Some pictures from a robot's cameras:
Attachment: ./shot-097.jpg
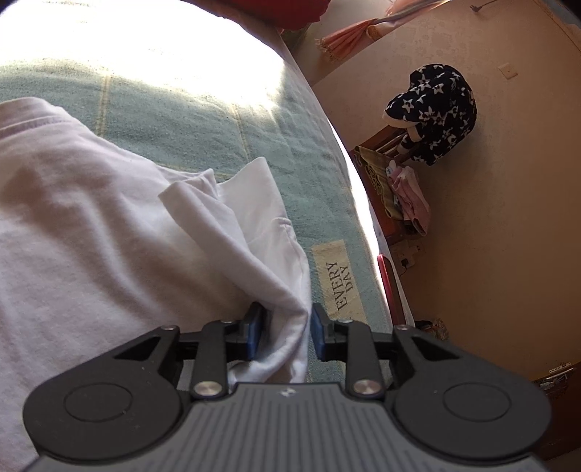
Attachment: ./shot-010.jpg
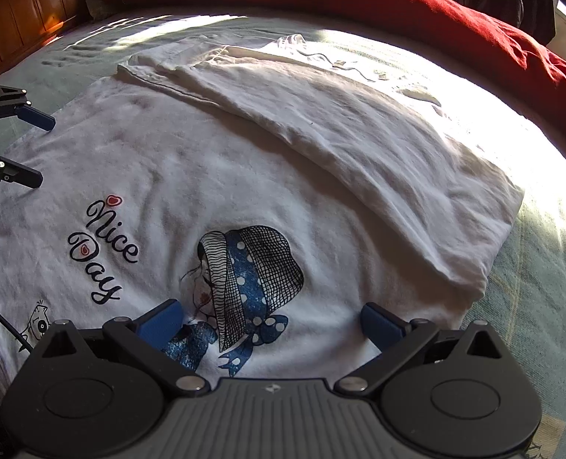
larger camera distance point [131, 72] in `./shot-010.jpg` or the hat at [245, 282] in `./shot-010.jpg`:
point [131, 72] in `./shot-010.jpg`
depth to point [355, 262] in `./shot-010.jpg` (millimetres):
152
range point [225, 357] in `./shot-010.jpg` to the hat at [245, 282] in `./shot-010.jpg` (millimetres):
41
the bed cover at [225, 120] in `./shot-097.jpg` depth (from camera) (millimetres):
270
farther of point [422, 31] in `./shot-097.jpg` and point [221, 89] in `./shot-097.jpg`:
point [422, 31] in `./shot-097.jpg`
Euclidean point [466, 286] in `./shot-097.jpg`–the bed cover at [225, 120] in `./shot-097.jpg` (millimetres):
1344
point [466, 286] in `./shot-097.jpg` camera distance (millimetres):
1138
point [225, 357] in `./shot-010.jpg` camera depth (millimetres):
123
